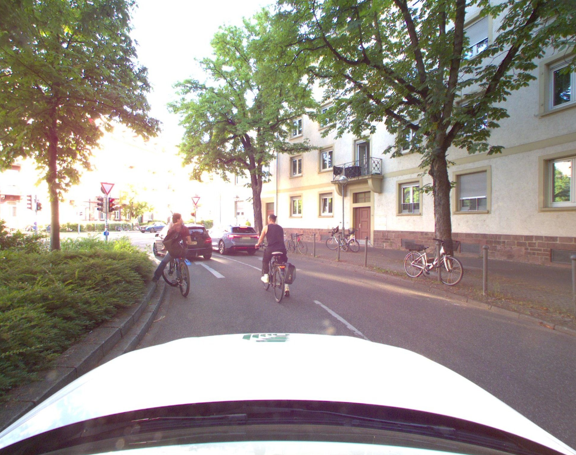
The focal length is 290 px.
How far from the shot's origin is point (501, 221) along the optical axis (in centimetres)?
1134

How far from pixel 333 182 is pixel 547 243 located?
10392 mm

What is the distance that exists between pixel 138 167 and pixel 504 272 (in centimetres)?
5741

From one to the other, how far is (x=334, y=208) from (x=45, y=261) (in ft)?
53.3

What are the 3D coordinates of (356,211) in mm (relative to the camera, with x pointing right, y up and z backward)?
(4091, 1019, -18323)

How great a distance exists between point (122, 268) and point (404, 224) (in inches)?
531

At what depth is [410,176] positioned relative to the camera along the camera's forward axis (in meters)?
14.9

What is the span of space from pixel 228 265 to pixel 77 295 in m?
7.26

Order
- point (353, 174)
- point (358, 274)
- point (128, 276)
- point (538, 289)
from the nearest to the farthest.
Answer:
point (128, 276) < point (538, 289) < point (358, 274) < point (353, 174)

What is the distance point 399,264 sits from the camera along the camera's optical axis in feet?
34.4

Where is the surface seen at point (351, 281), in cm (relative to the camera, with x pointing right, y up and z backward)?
(169, -144, -813)

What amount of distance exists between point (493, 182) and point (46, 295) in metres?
13.6

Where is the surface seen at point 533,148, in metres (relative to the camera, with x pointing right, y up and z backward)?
(8.04, 2.59, -10.37)

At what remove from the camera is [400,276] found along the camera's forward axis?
847 centimetres

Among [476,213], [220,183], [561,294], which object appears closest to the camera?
[561,294]

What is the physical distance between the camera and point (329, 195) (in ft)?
65.8

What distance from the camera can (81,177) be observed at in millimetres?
9477

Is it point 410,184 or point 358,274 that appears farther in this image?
point 410,184

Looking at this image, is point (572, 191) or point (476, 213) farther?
point (476, 213)

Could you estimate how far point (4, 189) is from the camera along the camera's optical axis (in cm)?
3156

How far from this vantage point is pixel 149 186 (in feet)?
158

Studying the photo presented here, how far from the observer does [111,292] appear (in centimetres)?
423

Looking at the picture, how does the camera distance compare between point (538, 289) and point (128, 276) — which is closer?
point (128, 276)
